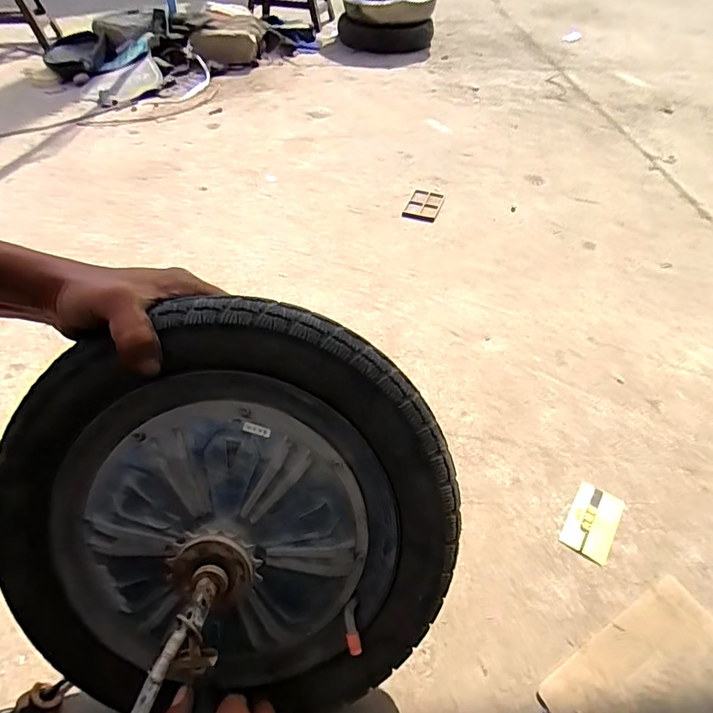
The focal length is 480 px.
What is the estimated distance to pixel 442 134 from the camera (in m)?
1.098

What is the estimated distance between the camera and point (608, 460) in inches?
23.04

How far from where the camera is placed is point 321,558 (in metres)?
0.351

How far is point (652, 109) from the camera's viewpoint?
1192 mm

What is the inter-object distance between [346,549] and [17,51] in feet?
5.586

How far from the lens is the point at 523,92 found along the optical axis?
127.6 centimetres

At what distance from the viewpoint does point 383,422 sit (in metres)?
0.340

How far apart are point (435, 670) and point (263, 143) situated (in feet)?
3.248

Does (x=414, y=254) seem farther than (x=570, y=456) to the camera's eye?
Yes

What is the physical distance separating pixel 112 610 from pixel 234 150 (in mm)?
908

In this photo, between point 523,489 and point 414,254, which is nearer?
point 523,489

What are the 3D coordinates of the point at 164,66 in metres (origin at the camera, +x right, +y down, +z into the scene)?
(-0.504, -0.762, 1.263)

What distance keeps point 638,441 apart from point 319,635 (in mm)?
453

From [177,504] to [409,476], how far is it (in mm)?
166

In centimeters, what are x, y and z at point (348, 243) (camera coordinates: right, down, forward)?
(-1.4, -19.6, 83.2)

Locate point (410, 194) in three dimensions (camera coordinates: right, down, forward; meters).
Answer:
(0.104, -0.314, 0.930)

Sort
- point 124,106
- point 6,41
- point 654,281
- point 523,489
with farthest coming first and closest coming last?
point 6,41, point 124,106, point 654,281, point 523,489

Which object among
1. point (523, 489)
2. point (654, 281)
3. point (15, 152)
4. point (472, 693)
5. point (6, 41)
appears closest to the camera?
point (472, 693)

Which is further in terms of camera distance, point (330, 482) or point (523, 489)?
point (523, 489)

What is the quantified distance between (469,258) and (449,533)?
0.561m

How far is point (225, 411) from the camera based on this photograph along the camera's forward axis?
13.51 inches

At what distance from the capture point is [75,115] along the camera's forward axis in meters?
1.117

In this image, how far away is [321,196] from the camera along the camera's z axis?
0.915m
